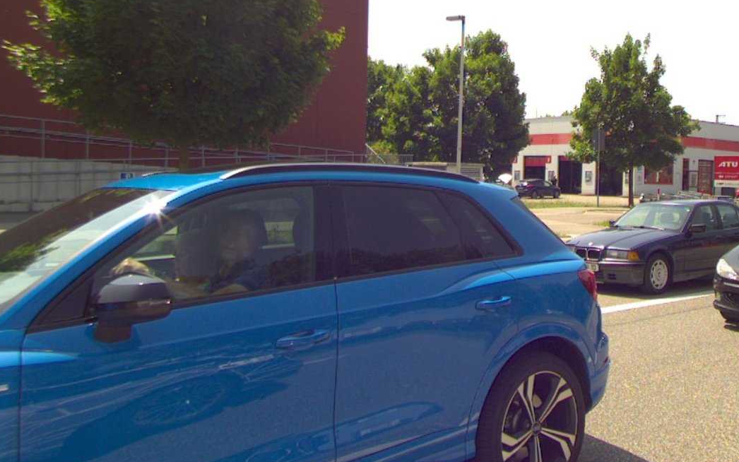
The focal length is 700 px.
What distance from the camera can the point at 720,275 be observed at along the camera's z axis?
24.4ft

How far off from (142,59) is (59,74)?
1444mm

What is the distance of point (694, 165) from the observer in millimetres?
61526

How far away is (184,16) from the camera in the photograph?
11.6 meters

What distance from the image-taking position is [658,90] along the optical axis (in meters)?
33.4

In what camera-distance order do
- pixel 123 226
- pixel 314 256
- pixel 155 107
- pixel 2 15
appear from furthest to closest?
pixel 2 15 → pixel 155 107 → pixel 314 256 → pixel 123 226

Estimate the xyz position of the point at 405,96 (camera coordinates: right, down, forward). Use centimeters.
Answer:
(204, -709, 3804)

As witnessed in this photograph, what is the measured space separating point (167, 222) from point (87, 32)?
10630 millimetres

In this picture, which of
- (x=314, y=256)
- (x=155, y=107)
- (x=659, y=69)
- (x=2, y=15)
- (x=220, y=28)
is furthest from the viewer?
(x=659, y=69)

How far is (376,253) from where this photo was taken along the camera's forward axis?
13.4ft

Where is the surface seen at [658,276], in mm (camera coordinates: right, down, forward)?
(4204, 646, 9863)

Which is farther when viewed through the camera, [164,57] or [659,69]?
[659,69]

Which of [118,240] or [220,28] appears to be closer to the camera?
[118,240]

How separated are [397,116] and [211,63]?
86.0 feet

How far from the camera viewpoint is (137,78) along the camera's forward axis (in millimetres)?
12525

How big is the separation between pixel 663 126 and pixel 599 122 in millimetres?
4177

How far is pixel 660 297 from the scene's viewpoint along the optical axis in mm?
9498

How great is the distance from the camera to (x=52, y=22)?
468 inches

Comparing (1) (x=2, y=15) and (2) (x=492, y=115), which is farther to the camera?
(2) (x=492, y=115)

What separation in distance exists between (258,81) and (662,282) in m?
7.73

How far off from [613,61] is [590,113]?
2.89 m

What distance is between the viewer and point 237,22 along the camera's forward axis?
12.5m

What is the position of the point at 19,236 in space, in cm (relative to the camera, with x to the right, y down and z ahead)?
(-163, 2, 352)
